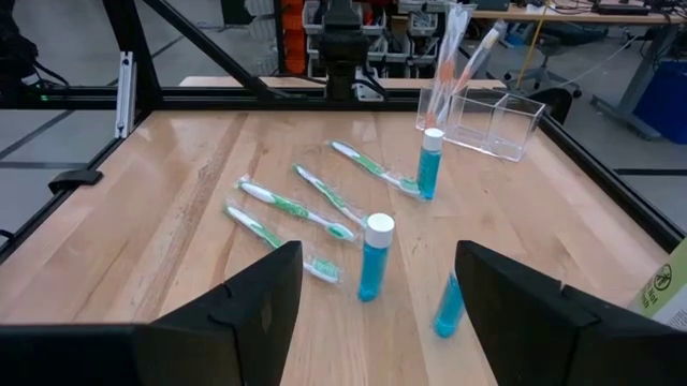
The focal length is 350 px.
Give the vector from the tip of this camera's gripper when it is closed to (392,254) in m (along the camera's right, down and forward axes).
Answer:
(0.040, 0.047, 0.265)

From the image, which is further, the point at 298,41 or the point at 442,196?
the point at 298,41

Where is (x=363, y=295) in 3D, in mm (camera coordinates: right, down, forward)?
(16, 95, 324)

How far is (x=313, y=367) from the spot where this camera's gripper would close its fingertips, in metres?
0.210

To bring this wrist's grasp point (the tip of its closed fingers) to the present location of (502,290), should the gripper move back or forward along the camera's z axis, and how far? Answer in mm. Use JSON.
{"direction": "back", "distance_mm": 30}

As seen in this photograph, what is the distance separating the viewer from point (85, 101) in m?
0.640

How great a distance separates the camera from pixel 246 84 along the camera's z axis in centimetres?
63.7

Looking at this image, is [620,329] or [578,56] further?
[578,56]

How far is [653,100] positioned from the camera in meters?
2.472

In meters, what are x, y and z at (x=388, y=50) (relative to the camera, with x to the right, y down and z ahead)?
(0.266, -0.903, 2.172)

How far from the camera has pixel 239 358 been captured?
60mm

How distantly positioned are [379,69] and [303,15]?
0.619m

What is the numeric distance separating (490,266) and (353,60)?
0.596 meters

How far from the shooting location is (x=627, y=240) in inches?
15.68

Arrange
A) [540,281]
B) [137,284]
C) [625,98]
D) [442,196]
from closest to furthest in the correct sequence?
[540,281] → [137,284] → [442,196] → [625,98]

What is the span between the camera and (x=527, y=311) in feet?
0.232

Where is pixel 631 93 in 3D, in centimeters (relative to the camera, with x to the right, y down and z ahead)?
(213.8, -75.1, 255.7)

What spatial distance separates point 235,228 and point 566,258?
1.215 feet

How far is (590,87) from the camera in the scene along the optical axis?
300.5 centimetres

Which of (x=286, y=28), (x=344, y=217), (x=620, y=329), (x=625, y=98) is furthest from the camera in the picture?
(x=625, y=98)

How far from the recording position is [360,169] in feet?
1.654

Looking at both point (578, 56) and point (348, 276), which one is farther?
point (578, 56)

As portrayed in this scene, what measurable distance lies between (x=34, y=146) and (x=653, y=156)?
3974 mm

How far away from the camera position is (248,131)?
1.947 feet

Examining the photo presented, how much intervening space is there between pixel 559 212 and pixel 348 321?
0.311m

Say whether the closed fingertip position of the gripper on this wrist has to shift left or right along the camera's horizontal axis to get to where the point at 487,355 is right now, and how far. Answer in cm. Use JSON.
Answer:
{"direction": "right", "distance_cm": 2.6}

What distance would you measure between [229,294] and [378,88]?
64.4 cm
